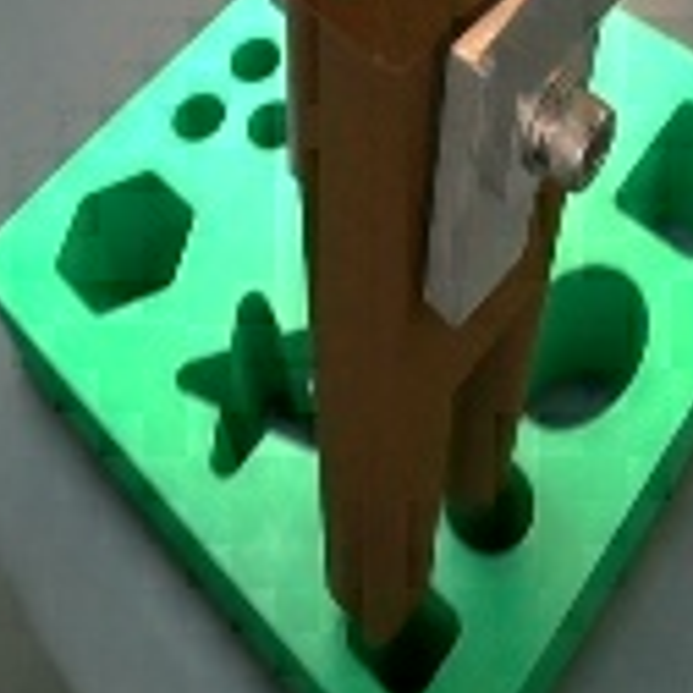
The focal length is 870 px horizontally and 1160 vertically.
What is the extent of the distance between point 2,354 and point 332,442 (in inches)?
9.27

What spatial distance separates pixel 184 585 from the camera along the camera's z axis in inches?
12.21

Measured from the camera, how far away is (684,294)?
286 millimetres

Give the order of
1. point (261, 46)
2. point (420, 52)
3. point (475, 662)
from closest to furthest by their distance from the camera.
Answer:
point (420, 52), point (475, 662), point (261, 46)

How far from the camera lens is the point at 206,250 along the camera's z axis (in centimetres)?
31.6

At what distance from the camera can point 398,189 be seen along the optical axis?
12.8 centimetres

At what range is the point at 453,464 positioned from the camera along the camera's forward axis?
0.773ft

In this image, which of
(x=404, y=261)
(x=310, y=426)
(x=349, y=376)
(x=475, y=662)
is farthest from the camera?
(x=310, y=426)

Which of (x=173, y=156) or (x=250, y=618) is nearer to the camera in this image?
(x=250, y=618)

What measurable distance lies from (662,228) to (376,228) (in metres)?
0.256

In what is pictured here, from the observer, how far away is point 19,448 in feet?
1.130

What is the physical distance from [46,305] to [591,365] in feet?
0.662

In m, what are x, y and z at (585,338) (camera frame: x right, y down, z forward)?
(0.088, -0.002, 0.316)

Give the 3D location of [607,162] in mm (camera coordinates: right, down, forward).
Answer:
(95, -50, 316)

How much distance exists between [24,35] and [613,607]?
36.9 centimetres

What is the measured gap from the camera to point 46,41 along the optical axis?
1.512ft

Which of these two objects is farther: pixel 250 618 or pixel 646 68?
pixel 646 68

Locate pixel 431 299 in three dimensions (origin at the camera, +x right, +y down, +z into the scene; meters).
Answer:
(0.014, -0.006, 0.145)

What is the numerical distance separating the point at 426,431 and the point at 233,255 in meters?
0.154

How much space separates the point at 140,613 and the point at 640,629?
17.4 cm

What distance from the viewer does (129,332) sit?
0.303m

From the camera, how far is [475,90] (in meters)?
0.114

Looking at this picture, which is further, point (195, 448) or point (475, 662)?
point (195, 448)
